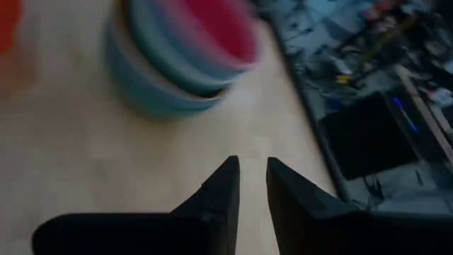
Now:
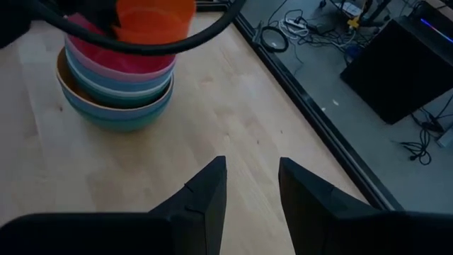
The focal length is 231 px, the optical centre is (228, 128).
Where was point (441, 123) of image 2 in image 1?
[383, 191]
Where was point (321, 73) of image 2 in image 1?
hidden
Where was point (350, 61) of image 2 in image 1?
[329, 111]
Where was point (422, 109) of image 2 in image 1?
[373, 175]
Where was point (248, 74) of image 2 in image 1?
[282, 98]
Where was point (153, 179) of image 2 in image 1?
[173, 191]
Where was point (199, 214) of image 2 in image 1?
on the gripper
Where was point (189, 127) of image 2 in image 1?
[221, 137]
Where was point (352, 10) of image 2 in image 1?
[341, 68]
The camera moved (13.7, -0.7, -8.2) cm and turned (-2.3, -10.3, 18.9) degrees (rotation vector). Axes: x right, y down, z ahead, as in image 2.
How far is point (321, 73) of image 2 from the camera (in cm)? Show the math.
Match in image 1: hidden, so can't triangulate
Depth by eye: about 206.7 cm
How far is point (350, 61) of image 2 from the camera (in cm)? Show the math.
Match in image 1: (329, 111)
Lens distortion: small
With the camera's turn undone = (329, 111) rotated by (2.3, 10.3, -18.9) degrees = (369, 57)
Disparity in x = 369 - 350 = 19 px
Pixels from centre = 369 - 228 = 141 px
Depth = (focal length * move right - pixels from centre * move ahead) / disparity = (231 * 13.7 - 141 * (-8.2)) / 19 = (3164.7 - (-1156.2)) / 19 = 4320.9 / 19 = 227.4 cm
